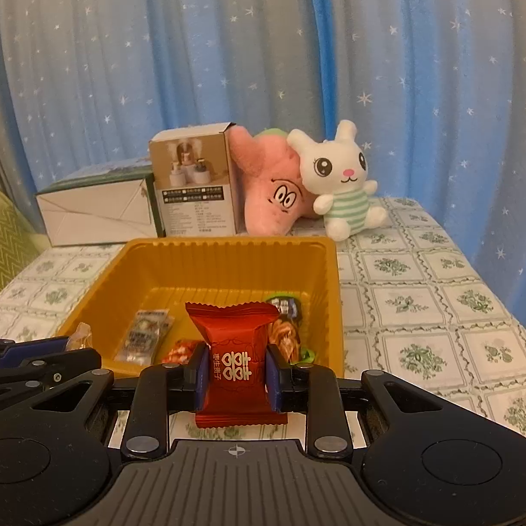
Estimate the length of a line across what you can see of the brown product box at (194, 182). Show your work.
True size: about 14.4 cm
Endpoints: (155, 187), (237, 177)
Size in the image = sqrt((237 - 155)^2 + (187 - 177)^2) = 83 px
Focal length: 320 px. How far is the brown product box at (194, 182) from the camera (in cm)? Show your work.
Distance = focal length * true size / size in the image = 320 * 14.4 / 83 = 55.5 cm
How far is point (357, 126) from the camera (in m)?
0.591
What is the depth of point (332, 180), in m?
0.461
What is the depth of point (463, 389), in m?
0.245
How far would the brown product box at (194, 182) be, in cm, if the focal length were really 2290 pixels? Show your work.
Distance = focal length * true size / size in the image = 2290 * 14.4 / 83 = 397.3 cm
